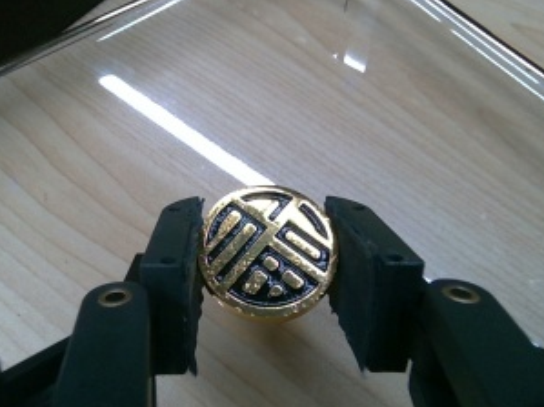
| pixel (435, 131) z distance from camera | 163 millimetres |
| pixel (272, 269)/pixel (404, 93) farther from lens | pixel (404, 93) |
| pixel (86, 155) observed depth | 149 millimetres |
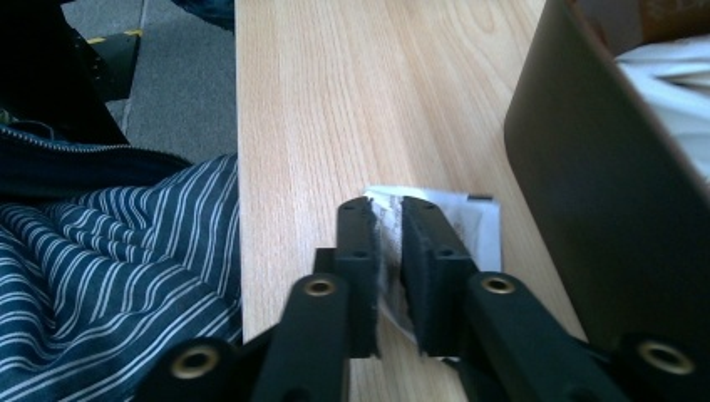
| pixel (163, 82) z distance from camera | 1050 millimetres |
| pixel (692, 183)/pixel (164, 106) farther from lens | pixel (164, 106) |
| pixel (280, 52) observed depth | 185 millimetres |
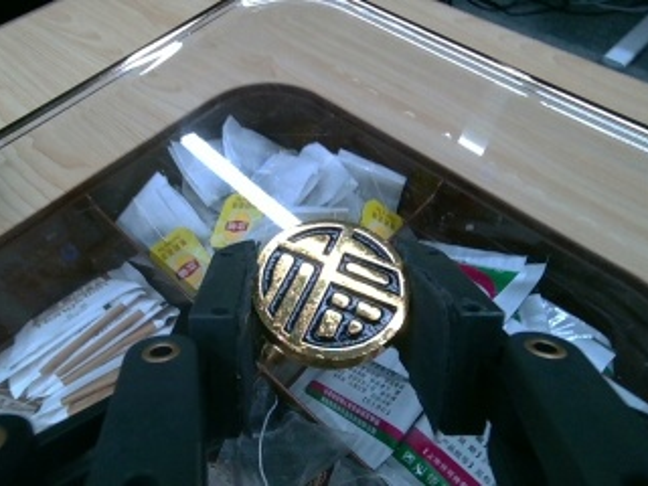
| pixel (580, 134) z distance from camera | 327 millimetres |
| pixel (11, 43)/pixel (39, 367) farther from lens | pixel (11, 43) |
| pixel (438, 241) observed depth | 239 millimetres |
